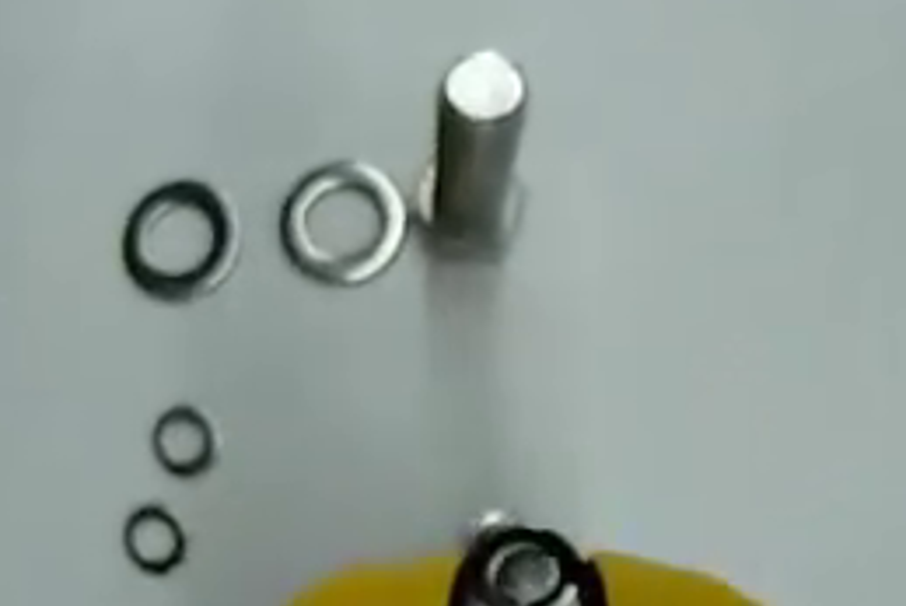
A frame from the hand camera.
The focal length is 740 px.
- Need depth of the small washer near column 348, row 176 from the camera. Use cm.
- 21.0 cm
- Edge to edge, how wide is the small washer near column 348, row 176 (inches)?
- 1.4 in
